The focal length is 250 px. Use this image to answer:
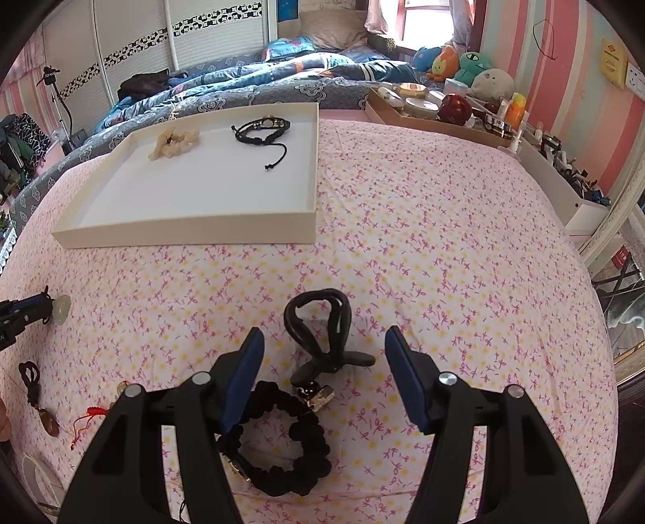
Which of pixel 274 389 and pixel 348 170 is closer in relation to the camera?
pixel 274 389

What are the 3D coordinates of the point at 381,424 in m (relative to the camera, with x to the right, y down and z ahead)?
(0.033, 0.092, 0.119)

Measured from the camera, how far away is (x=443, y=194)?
0.24 metres

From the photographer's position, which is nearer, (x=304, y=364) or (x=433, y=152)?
(x=304, y=364)

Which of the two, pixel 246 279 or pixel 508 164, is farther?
pixel 508 164

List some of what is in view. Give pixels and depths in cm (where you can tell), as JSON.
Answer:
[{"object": "black leather cord bracelet", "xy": [322, 334]}, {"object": "black braided bracelet", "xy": [278, 443]}, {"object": "cluttered wooden tray", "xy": [435, 108], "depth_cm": 39.5}]

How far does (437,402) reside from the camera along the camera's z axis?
0.07 meters

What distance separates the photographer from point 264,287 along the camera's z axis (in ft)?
0.56

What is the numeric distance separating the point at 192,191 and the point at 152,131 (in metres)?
0.21

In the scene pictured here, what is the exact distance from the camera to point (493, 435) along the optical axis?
53 mm

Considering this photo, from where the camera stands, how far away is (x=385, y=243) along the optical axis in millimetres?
196

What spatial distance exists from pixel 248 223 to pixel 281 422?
0.438ft

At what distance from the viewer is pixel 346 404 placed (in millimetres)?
127

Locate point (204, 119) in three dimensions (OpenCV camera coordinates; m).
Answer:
(-0.181, -0.221, 0.301)

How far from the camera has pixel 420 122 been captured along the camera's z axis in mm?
389

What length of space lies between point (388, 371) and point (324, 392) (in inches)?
1.68

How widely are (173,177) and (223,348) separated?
8.74 inches

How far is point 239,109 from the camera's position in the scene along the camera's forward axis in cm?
29.6
